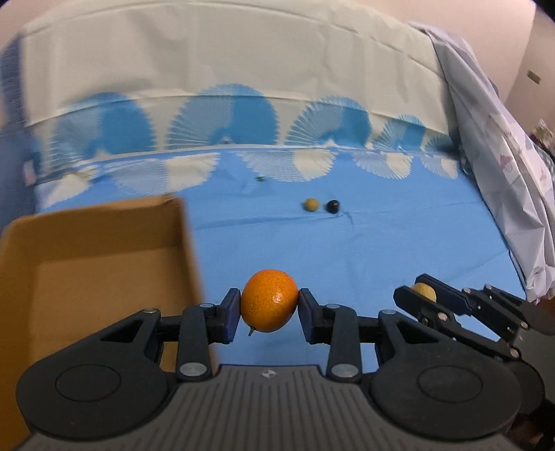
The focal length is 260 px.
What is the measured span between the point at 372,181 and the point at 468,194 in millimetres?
435

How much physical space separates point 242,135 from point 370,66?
41.0cm

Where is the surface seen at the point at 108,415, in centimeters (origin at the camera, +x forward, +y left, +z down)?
(3.7, 3.5, 4.0)

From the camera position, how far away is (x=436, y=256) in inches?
19.46

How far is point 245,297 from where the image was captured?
0.138 metres

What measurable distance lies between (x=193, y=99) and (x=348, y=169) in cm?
41.5

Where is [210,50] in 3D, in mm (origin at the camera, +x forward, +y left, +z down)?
(435, 127, -382)

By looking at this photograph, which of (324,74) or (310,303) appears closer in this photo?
(310,303)

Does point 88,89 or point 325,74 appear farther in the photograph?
point 325,74

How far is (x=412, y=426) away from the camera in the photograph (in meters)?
0.036

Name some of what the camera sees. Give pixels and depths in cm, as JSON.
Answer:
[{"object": "blue cloth", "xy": [382, 243], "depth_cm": 49.1}, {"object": "dark fruit", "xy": [332, 206], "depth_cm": 51.4}, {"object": "brown cardboard box", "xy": [104, 243], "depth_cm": 32.6}]

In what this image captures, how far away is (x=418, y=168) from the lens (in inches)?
28.35

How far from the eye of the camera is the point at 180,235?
1.199 feet

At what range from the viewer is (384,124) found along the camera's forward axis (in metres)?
0.694

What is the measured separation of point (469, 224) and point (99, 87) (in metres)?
1.002

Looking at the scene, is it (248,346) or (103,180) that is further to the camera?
(103,180)

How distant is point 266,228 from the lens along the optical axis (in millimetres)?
470

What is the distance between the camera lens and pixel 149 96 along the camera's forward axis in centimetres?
44.7
